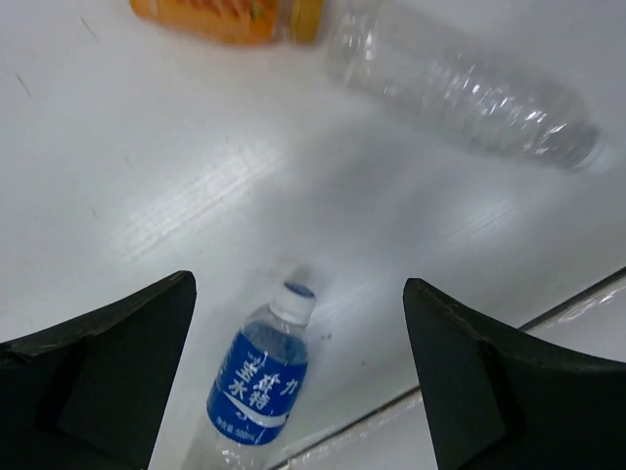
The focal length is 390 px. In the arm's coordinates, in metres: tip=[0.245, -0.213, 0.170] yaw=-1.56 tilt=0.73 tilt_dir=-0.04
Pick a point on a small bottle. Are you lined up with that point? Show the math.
Small bottle: pixel (481, 100)
Where the gripper would land, going straight down: (296, 227)
Error right in the image ≈ 0.145 m
Error up in the image ≈ 0.101 m
Image right, in the arm's axes = (cos(yaw), sin(yaw)) = (cos(-1.56), sin(-1.56)) = (0.011, -1.000)
Image up, in the arm's axes = (-sin(yaw), cos(yaw)) = (1.000, 0.011)
Move = error right * image right + error up * image up = 0.145 * (0.011, -1.000) + 0.101 * (1.000, 0.011) = (0.103, -0.144) m
Goal = tip + move = (0.245, -0.213) + (0.103, -0.144) = (0.348, -0.357) m
Length of the move = sqrt(0.103^2 + (-0.144)^2) = 0.177 m
Lined up (within 0.02 m)? 0.177 >= 0.02, so no
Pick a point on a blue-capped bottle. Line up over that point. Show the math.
Blue-capped bottle: pixel (259, 379)
Where the gripper would land, going straight down: (296, 227)
Error right in the image ≈ -0.025 m
Error up in the image ≈ -0.100 m
Image right, in the arm's axes = (cos(yaw), sin(yaw)) = (cos(-1.56), sin(-1.56)) = (0.011, -1.000)
Image up, in the arm's axes = (-sin(yaw), cos(yaw)) = (1.000, 0.011)
Move = error right * image right + error up * image up = -0.025 * (0.011, -1.000) + (-0.100) * (1.000, 0.011) = (-0.100, 0.024) m
Goal = tip + move = (0.245, -0.213) + (-0.100, 0.024) = (0.145, -0.189) m
Length of the move = sqrt((-0.100)^2 + 0.024^2) = 0.103 m
Lined up to begin with (within 0.02 m)? 0.103 >= 0.02, so no
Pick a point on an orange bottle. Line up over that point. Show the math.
Orange bottle: pixel (231, 22)
Where the gripper would land, going straight down: (296, 227)
Error right in the image ≈ -0.041 m
Error up in the image ≈ 0.134 m
Image right, in the arm's axes = (cos(yaw), sin(yaw)) = (cos(-1.56), sin(-1.56)) = (0.011, -1.000)
Image up, in the arm's axes = (-sin(yaw), cos(yaw)) = (1.000, 0.011)
Move = error right * image right + error up * image up = -0.041 * (0.011, -1.000) + 0.134 * (1.000, 0.011) = (0.134, 0.042) m
Goal = tip + move = (0.245, -0.213) + (0.134, 0.042) = (0.379, -0.171) m
Length of the move = sqrt(0.134^2 + 0.042^2) = 0.140 m
Lined up to begin with (within 0.02 m)? 0.140 >= 0.02, so no
